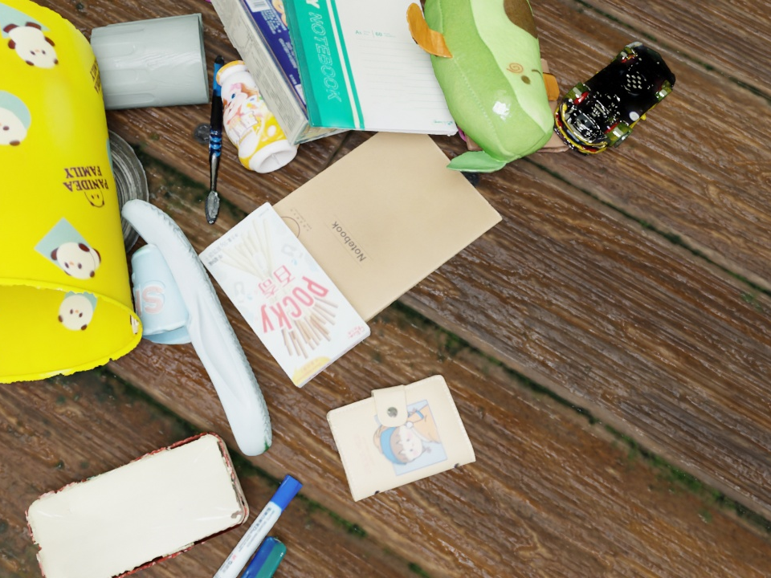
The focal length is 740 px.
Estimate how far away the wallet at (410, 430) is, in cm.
65.9
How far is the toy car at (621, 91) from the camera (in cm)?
74.1
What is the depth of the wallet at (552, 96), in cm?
73.8
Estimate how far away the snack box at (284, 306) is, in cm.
68.3
